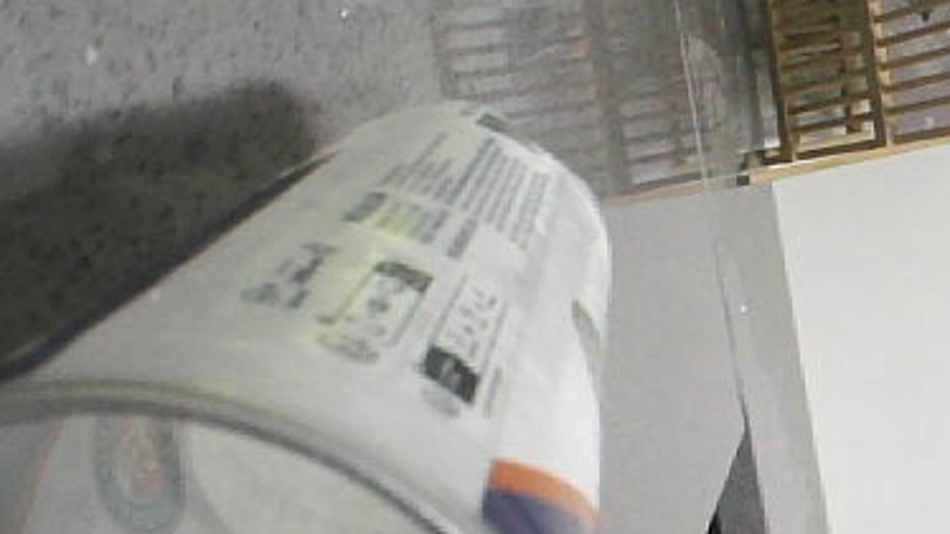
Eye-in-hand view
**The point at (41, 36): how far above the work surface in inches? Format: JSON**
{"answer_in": 0.0}

